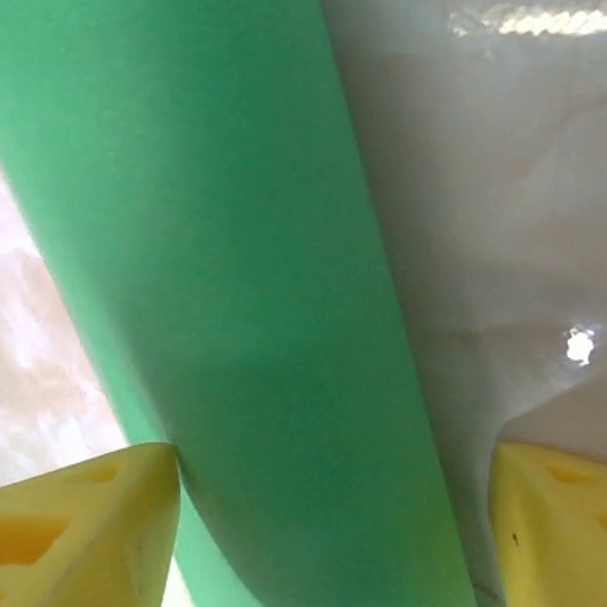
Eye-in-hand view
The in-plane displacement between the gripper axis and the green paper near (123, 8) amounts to 0.022 m to the left and 0.066 m up.
